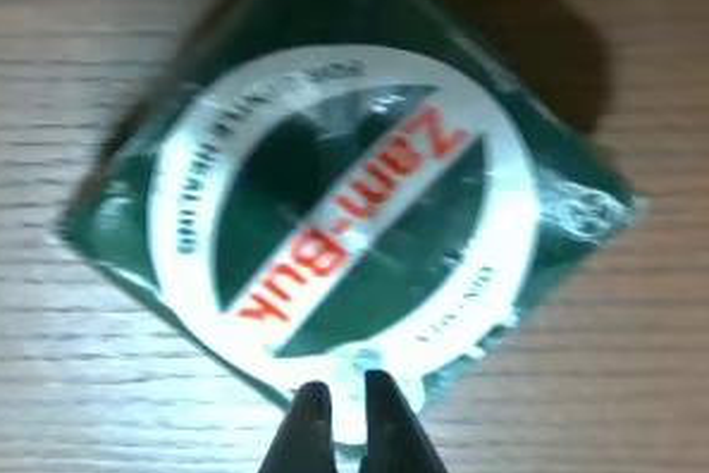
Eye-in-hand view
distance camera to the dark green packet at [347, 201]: 10.8 cm.
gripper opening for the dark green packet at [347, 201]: 6.1 cm.
